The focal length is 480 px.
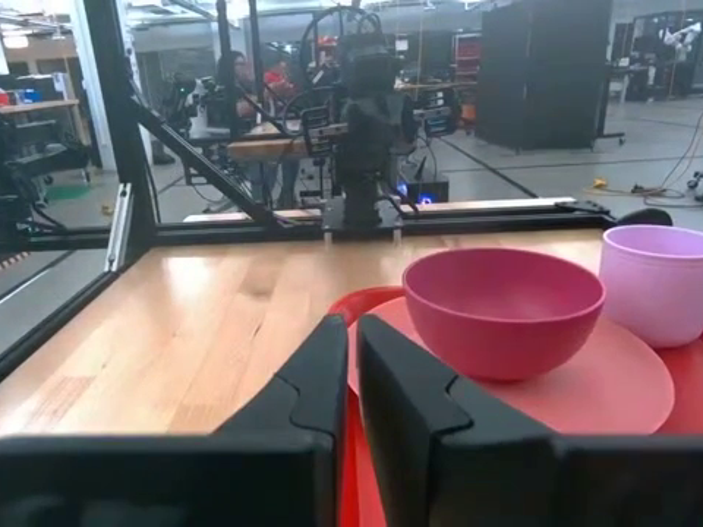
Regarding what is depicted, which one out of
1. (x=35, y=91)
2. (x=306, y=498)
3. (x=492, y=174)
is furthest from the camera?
(x=492, y=174)

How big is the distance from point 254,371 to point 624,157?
5.27m

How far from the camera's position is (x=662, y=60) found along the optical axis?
4.91m

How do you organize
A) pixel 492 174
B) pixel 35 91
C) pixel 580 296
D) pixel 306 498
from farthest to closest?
pixel 492 174 > pixel 35 91 > pixel 580 296 > pixel 306 498

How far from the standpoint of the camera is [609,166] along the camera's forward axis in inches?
180.13

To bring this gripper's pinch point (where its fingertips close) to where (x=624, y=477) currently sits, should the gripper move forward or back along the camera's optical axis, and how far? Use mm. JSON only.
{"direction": "back", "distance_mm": 73}

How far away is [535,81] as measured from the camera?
5099 millimetres

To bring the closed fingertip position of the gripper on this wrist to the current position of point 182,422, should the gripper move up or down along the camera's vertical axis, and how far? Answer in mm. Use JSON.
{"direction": "down", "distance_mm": 104}

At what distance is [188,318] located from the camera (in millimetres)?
522

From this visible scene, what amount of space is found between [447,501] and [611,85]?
6015mm

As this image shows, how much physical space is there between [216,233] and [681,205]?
3.99 metres

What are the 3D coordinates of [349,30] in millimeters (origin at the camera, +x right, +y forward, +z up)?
(-4, 650, 320)

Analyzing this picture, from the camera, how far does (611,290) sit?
44.2cm

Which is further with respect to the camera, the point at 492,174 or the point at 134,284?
the point at 492,174

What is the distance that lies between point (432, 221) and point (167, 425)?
21.11 inches

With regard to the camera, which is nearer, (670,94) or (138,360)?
(138,360)

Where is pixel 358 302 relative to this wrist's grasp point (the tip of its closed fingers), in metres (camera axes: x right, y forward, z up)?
(0.005, 0.393, -0.022)

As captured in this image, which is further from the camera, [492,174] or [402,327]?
[492,174]

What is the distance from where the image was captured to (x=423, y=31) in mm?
5125

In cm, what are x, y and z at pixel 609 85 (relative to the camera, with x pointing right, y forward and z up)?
(263.5, 507.7, 182.6)

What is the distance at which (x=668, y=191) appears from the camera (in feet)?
12.95

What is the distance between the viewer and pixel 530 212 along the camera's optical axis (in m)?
0.80

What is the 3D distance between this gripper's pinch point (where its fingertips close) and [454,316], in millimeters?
234

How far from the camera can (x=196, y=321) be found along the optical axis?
1.685ft

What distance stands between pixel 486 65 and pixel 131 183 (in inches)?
206.21

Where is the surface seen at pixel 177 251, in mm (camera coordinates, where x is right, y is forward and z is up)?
(-277, 735, 20)

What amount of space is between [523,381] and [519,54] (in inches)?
214.19
